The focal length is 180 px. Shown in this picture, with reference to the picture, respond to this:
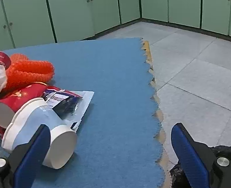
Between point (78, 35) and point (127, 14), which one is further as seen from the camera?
point (127, 14)

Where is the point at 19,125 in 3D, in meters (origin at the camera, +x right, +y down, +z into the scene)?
(-0.113, 0.039, 0.189)

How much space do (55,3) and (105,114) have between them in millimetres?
1652

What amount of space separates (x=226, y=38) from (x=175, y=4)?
29.69 inches

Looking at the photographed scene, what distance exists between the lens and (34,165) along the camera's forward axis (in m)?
0.090

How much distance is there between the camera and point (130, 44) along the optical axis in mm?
467

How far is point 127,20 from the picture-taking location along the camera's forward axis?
7.491ft

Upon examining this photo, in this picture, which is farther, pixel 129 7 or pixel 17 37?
pixel 129 7

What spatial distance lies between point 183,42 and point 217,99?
934 millimetres

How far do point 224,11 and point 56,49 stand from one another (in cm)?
185.8

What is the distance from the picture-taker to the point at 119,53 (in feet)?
1.402

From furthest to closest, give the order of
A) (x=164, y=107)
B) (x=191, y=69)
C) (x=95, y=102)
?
1. (x=191, y=69)
2. (x=164, y=107)
3. (x=95, y=102)

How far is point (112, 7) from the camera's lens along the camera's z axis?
6.618 ft

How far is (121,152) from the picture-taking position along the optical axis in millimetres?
210

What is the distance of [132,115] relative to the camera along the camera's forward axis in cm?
25.6

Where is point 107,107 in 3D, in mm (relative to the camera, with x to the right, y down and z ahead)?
(-12, 20, 279)

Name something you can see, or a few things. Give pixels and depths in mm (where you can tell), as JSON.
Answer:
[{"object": "orange net", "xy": [32, 70]}, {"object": "cup", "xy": [63, 147], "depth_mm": 183}]

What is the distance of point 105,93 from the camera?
1.003 ft
